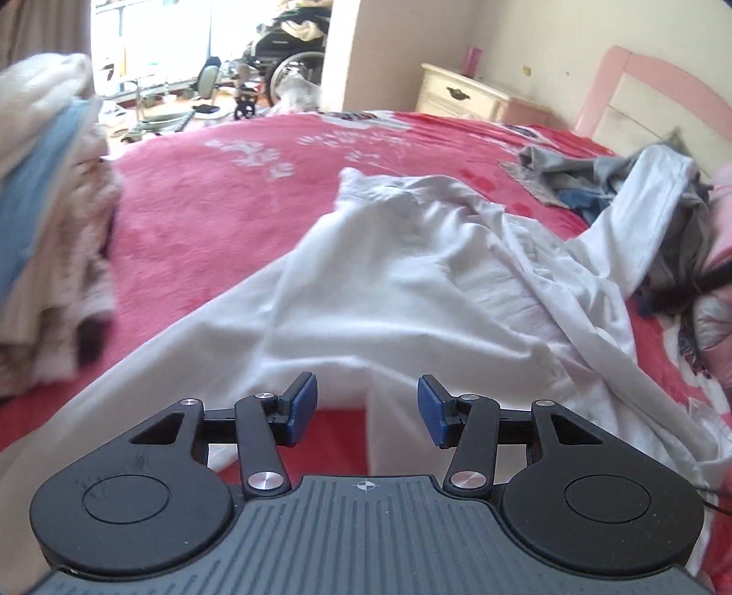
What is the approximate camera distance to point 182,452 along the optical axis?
0.220ft

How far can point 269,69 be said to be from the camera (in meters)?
1.624

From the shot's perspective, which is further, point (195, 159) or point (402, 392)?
point (195, 159)

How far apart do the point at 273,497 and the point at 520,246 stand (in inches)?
15.81

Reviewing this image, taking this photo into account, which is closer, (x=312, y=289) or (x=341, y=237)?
(x=312, y=289)

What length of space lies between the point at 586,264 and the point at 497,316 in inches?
7.93

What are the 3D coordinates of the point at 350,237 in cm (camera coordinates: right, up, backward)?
(-1.7, 6.7, -35.2)

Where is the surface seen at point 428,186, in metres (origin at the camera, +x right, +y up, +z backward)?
(0.087, 0.166, -0.467)

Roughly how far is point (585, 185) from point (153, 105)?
301.1 cm

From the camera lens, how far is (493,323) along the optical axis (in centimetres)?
29.9

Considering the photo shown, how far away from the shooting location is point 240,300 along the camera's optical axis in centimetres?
26.6

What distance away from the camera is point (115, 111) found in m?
1.752

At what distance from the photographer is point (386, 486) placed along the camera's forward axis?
0.062 meters

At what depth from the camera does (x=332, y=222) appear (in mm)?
350

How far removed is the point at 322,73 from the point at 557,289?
1897 millimetres

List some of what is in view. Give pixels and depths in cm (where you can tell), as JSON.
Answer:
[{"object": "white button shirt", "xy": [412, 284], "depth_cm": 32.6}, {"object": "red bed cover", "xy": [220, 220], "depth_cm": 36.3}, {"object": "pink headboard", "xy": [641, 87]}, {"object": "nightstand", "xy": [462, 96], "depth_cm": 131.6}]

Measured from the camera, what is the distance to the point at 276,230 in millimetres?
363

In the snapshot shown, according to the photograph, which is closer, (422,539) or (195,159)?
(422,539)
